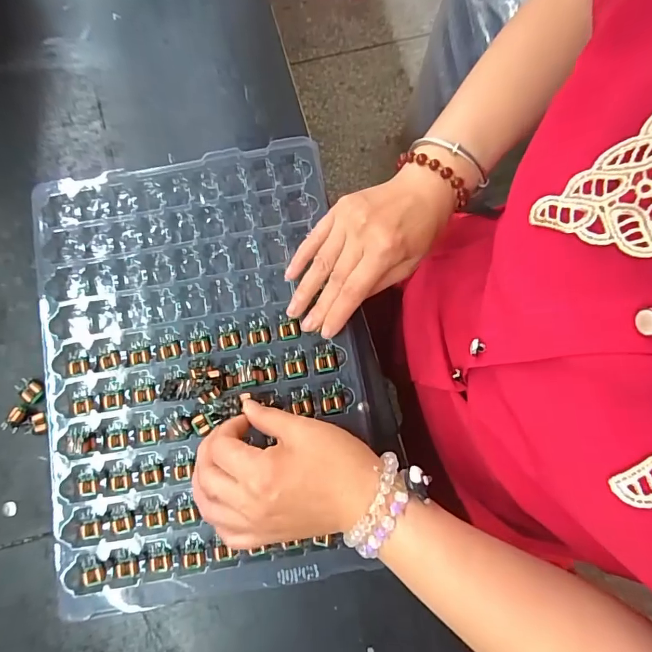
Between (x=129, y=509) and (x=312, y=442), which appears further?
(x=129, y=509)

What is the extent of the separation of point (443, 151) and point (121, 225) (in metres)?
0.257

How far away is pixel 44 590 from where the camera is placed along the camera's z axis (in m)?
0.293

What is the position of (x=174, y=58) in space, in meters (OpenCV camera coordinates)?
(-0.139, -0.243, 0.376)

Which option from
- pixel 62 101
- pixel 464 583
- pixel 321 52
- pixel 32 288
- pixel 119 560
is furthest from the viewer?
pixel 321 52

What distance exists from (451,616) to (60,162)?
0.451 meters

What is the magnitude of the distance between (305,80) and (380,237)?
3.609 feet

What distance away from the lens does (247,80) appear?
0.369m

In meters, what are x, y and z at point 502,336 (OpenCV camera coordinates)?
(0.099, 0.006, 0.241)

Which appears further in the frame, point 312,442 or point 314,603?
point 314,603

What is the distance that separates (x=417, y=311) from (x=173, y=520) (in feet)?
0.820

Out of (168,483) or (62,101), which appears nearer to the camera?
(168,483)

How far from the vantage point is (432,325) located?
1.094 ft

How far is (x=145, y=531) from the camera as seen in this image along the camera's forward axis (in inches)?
11.48

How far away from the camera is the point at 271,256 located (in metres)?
0.345

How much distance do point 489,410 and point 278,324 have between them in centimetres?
16.3

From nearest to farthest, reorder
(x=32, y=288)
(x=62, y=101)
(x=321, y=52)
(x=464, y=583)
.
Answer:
1. (x=464, y=583)
2. (x=32, y=288)
3. (x=62, y=101)
4. (x=321, y=52)

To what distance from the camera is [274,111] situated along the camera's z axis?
0.366 metres

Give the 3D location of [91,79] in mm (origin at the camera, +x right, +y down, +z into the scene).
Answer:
(-216, -226, 375)

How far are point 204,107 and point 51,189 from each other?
5.86 inches

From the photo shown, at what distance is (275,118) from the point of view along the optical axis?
36.4cm

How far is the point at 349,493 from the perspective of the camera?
0.239 m

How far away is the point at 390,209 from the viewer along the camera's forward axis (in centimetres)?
29.1
